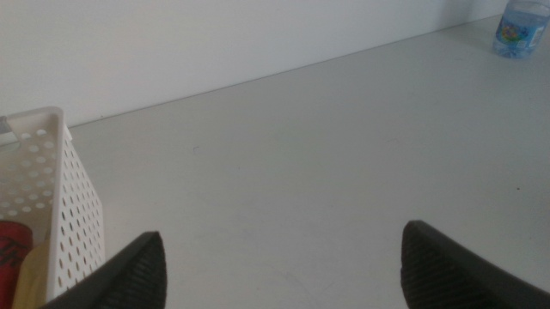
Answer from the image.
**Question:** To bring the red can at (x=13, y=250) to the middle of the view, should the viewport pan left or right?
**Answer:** Left

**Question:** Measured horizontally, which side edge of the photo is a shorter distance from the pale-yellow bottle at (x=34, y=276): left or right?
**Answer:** Left

